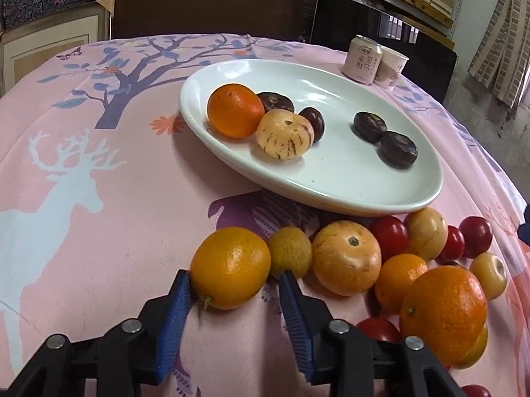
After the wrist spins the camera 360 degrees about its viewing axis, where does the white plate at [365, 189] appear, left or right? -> right
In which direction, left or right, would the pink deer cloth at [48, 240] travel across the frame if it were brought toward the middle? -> right
